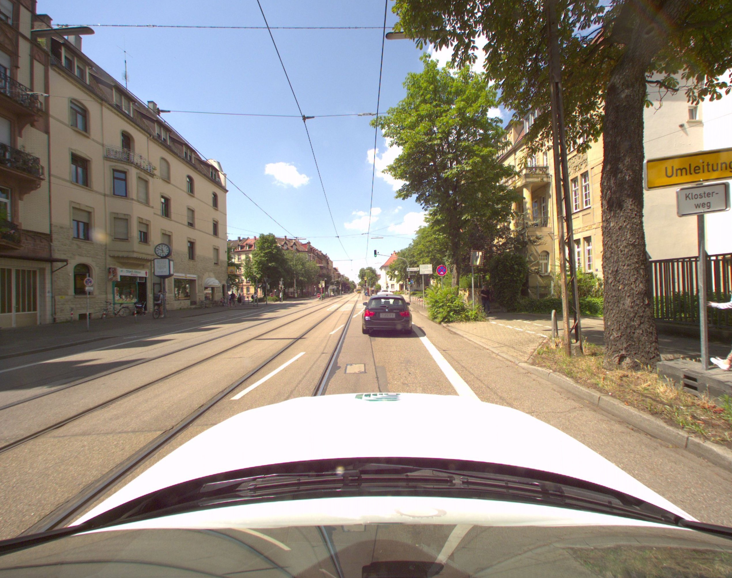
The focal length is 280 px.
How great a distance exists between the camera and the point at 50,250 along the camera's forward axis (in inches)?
653

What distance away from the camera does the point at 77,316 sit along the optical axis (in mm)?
17984

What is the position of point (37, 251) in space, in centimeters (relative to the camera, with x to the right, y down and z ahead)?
(-1806, -207, 1594)

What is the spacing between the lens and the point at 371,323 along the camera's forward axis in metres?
8.98

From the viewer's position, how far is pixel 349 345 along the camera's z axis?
25.8 ft

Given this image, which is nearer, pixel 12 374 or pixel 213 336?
pixel 12 374

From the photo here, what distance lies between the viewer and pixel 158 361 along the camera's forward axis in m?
6.88

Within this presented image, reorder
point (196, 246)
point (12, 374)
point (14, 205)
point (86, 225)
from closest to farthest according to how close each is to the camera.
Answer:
1. point (12, 374)
2. point (14, 205)
3. point (86, 225)
4. point (196, 246)

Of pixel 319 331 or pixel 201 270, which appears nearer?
pixel 319 331

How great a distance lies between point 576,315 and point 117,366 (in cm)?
988

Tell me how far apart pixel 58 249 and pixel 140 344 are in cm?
1346

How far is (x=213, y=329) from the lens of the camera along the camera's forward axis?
1327cm

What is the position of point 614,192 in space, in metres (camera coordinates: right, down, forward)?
(4.02, -1.54, 4.38)

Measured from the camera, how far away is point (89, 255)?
62.0 ft

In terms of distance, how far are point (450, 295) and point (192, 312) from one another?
77.9 ft

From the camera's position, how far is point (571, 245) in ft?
17.7

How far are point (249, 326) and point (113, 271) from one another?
45.6 ft

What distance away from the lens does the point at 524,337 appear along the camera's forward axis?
823cm

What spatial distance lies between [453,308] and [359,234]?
9.98 meters

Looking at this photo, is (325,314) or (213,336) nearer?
(213,336)

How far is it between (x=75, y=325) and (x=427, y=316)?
19.8 m

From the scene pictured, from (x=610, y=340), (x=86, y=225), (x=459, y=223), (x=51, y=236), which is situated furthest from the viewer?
(x=86, y=225)

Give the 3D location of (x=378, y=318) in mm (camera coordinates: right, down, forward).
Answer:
(442, 948, 9100)
